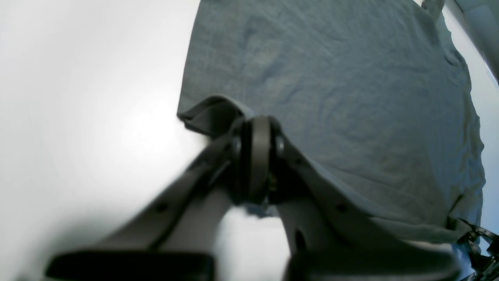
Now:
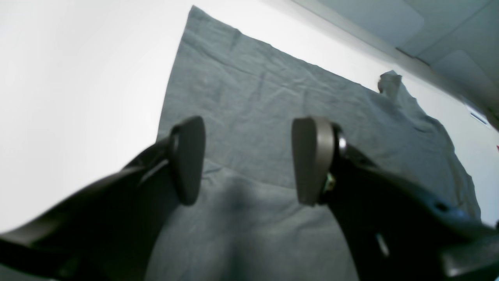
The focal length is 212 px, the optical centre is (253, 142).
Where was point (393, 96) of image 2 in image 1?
[435, 18]
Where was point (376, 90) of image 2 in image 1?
[420, 6]
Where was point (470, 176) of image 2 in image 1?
[478, 118]
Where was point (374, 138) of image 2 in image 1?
[409, 50]
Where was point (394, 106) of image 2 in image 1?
[433, 27]
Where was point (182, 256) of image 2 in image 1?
[240, 85]
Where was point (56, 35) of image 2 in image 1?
out of view
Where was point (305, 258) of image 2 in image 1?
[336, 124]
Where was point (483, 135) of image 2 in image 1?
out of view
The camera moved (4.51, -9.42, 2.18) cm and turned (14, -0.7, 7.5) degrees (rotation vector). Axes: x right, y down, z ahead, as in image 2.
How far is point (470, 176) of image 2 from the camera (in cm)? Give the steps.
Same point in image 1: (478, 118)
Lens distortion: too large to triangulate
Depth ~ 52.3 cm
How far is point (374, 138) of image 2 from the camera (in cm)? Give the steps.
Same point in image 1: (409, 50)
Lens distortion: small
Corrected for the turn = (409, 50) rotated by (-14, 0.7, -7.5) degrees = (391, 88)
Parallax in y = 88 - 138 = -50 px
Pixels from centre = 88 - 142 = -54 px
Depth = (focal length * move down - pixels from centre * move ahead) / parallax = (212 * (-9.42) - (-54) * 2.18) / (-50) = (-1997.04 - (-117.72)) / (-50) = -1879.32 / (-50) = 37.6 cm
